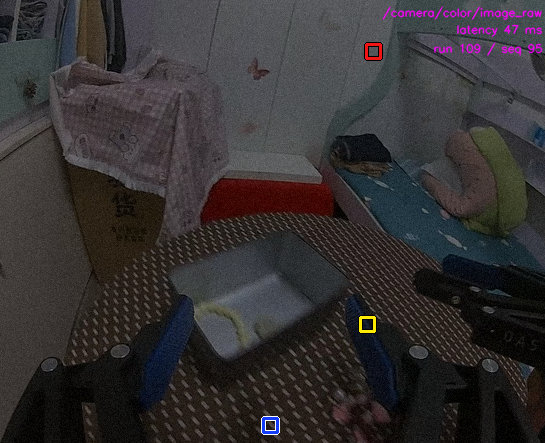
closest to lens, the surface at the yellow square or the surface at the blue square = the surface at the yellow square
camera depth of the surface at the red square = 1.32 m
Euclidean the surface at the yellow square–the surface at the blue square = 0.16 m
